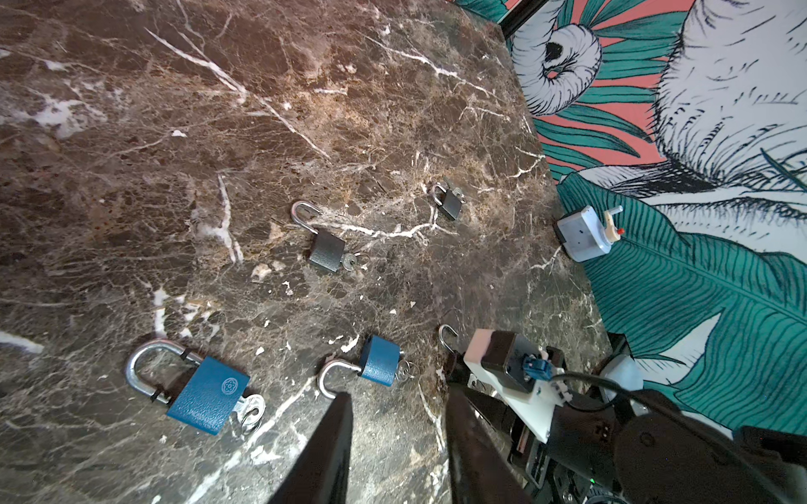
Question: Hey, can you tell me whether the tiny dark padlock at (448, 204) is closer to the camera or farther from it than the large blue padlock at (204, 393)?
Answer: farther

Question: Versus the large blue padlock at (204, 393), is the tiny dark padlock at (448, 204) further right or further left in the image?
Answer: right

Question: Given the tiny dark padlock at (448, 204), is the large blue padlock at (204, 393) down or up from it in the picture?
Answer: down

